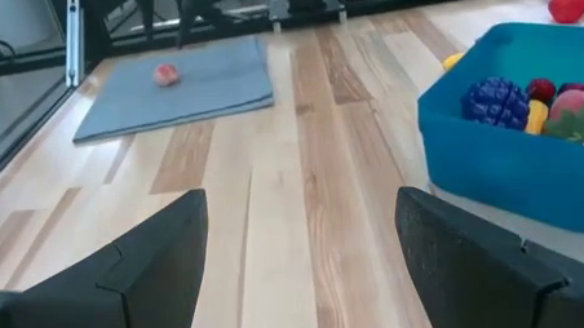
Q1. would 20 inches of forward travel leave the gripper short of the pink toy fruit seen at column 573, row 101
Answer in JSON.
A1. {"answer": false}

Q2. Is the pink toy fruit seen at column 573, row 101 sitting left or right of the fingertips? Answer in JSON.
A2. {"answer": "right"}

